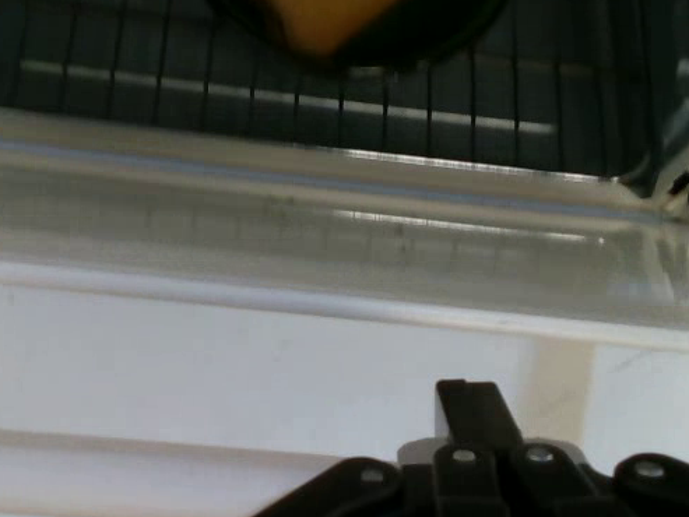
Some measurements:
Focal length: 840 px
Q1. Depth of the point at [294, 18] minus depth of the point at [508, 431]?
A1. 25.6 centimetres

Q2. Who's closer to the camera, the point at [303, 164] or the point at [345, 477]?
A2. the point at [345, 477]

Q3. How far do you reckon the point at [153, 67] is from the point at [508, 431]?
A3. 35.2 centimetres

